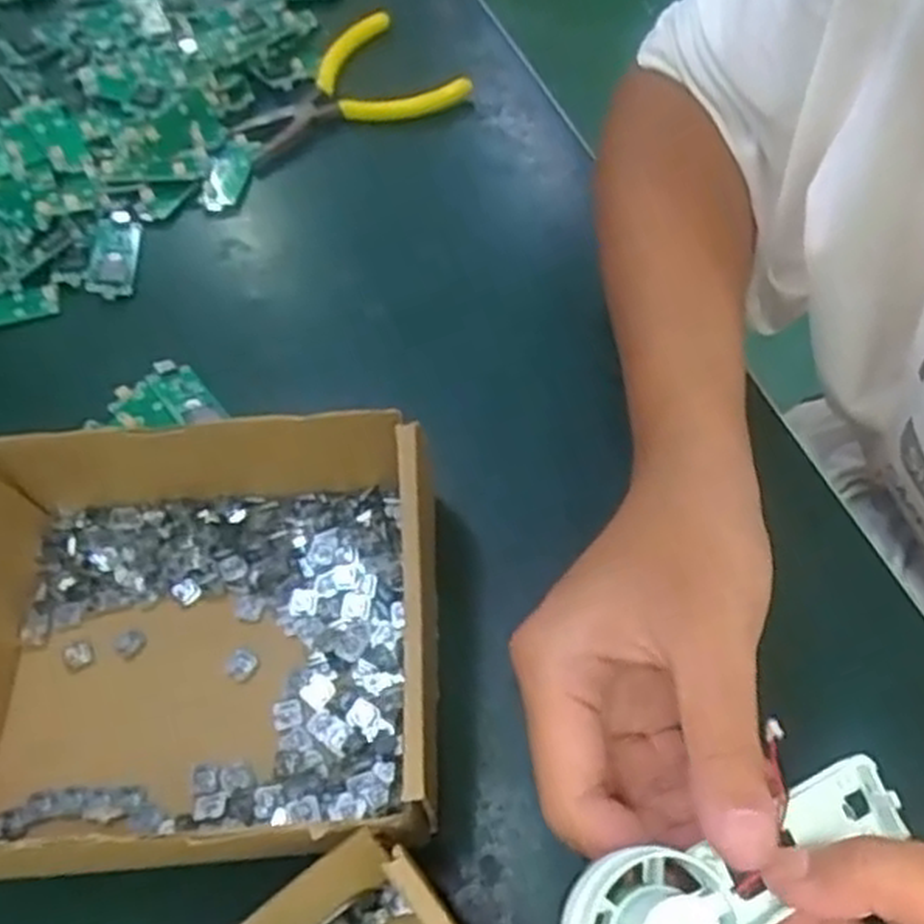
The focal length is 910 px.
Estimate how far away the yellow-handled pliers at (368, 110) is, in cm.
48.6
